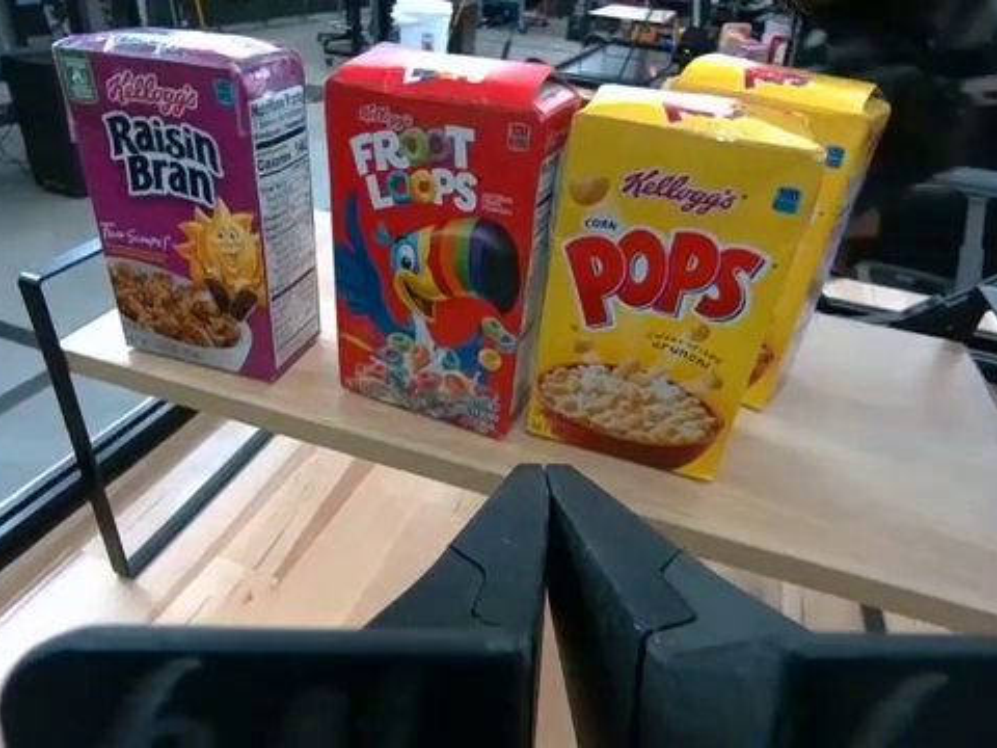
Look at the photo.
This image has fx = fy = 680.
How wide is the yellow box at column 694, row 175 where the fingers would close on it?
A. 10 millimetres B. 71 millimetres C. 19 millimetres D. 37 millimetres
=> B. 71 millimetres
The yellow box at column 694, row 175, length end to end?
A. 76 millimetres B. 124 millimetres
=> B. 124 millimetres
Please tell me the depth of the yellow box at column 694, row 175 as seen from the camera.
A. 195 millimetres B. 329 millimetres
=> A. 195 millimetres
